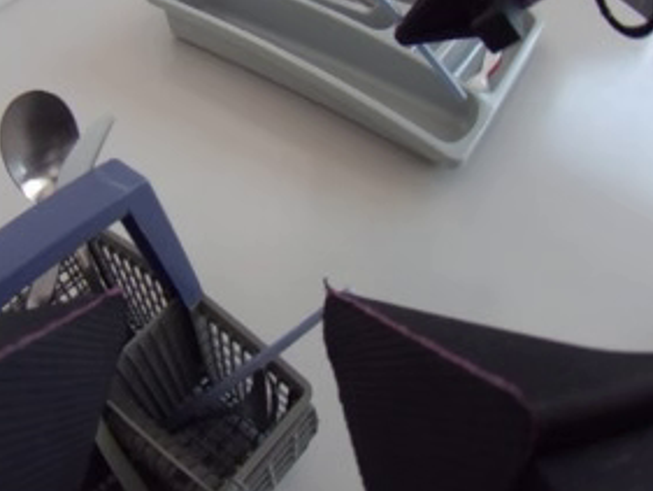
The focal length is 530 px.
- Camera-to-ladle at pixel column 38, row 143 range in centimeters?
- approx. 20.9 cm
- Camera-to-surface at column 47, row 59 range in centimeters?
- approx. 49.4 cm
- Camera-to-surface at column 247, row 168 range in centimeters?
- approx. 42.5 cm
- Camera-to-surface at column 442, row 259 range in centimeters?
- approx. 38.9 cm
- Camera-to-surface at column 40, row 364 range in centimeters?
- approx. 6.4 cm
